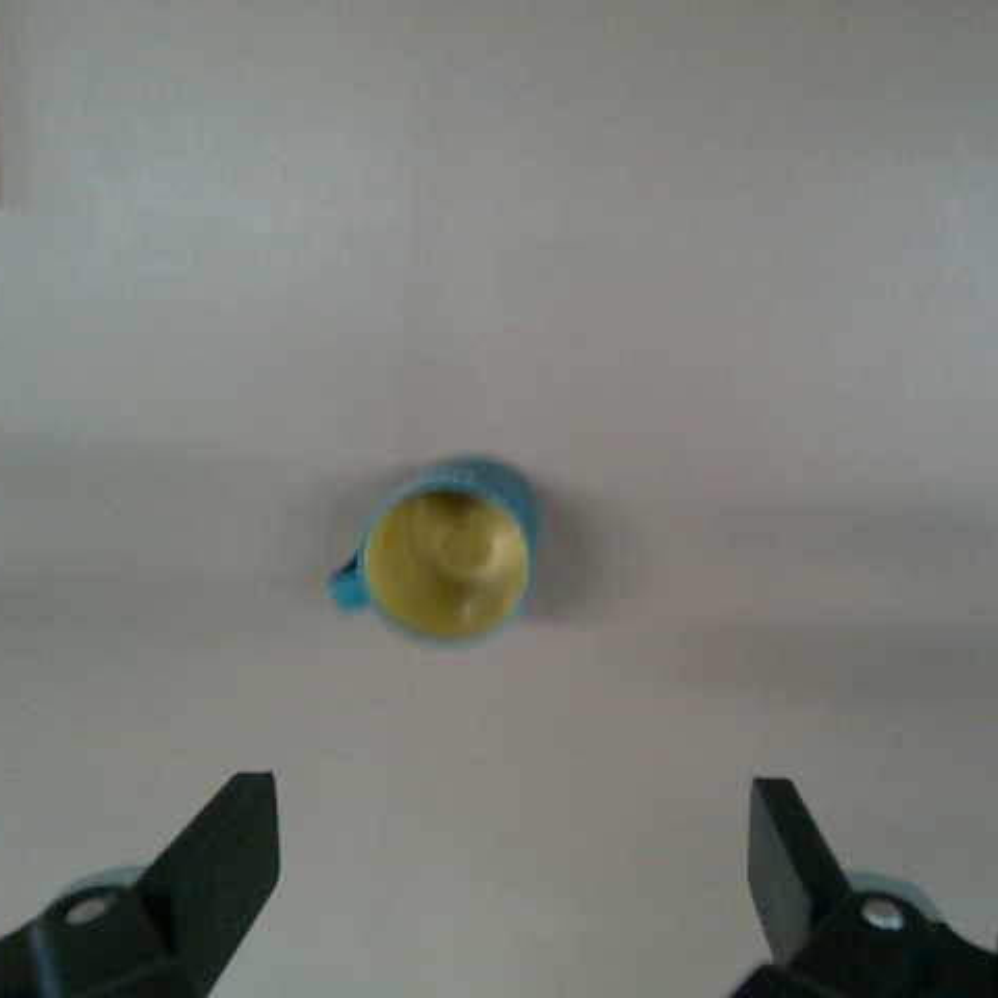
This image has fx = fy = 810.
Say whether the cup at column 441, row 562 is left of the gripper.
Yes.

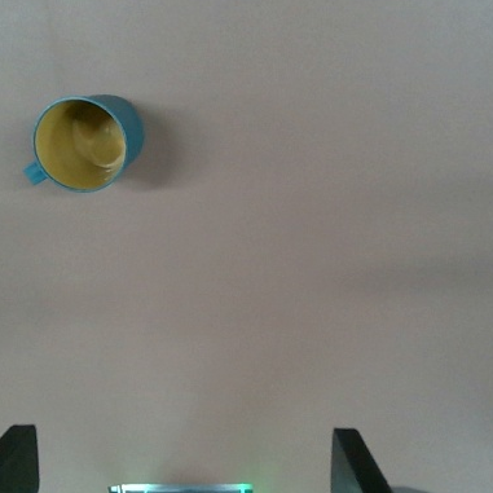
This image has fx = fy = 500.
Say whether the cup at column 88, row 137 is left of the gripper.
Yes.

